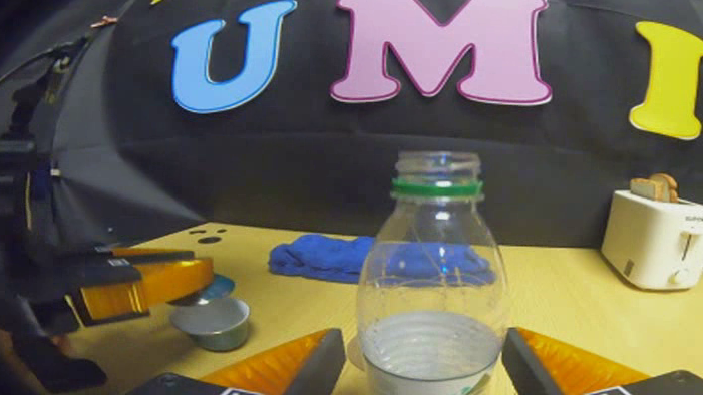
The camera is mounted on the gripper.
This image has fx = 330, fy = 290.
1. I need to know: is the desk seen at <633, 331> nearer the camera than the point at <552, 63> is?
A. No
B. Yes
B
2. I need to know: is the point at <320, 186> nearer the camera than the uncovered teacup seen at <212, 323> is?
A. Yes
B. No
B
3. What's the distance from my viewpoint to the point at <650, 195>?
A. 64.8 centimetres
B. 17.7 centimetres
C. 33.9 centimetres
C
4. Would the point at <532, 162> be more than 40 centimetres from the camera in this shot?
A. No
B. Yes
B
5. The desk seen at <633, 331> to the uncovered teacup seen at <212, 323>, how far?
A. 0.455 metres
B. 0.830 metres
A
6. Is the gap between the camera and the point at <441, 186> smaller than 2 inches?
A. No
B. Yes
A
